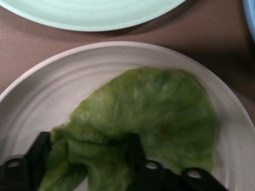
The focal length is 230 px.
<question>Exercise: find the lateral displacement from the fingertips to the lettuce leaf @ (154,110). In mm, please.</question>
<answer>43 mm right.</answer>
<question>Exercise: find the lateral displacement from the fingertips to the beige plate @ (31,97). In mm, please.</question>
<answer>37 mm left.</answer>
